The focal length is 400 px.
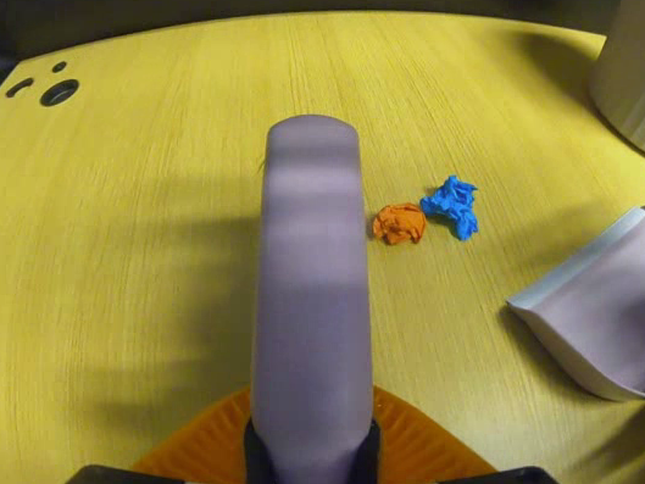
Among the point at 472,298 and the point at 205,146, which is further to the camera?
the point at 205,146

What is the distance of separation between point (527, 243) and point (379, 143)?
0.498 feet

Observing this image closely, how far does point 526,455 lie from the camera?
0.191 metres

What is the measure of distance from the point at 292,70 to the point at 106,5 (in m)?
0.278

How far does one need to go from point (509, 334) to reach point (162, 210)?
269 millimetres

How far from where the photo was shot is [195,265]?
0.843 feet

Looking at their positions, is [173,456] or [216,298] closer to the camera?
[173,456]

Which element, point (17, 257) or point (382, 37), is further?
point (382, 37)

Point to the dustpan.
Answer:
[638,304]

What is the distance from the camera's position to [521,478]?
2.70 inches

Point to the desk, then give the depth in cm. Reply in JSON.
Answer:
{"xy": [114, 255], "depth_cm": 25.9}

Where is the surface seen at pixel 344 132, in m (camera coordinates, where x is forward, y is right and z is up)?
(0.140, 0.008, 0.046)

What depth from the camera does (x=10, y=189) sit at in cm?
29.0

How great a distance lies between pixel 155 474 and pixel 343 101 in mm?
347

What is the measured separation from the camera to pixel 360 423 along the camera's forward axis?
0.106m

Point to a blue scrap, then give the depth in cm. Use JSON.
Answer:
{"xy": [451, 205], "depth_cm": 27.0}

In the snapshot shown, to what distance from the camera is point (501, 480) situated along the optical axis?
2.74 inches

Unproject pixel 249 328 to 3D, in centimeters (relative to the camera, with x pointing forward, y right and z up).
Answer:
(23.6, -4.5, -6.2)

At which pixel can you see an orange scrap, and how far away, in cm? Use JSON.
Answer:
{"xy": [398, 223], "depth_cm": 25.9}

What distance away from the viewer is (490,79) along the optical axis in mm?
367

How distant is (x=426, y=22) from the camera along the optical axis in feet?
1.397
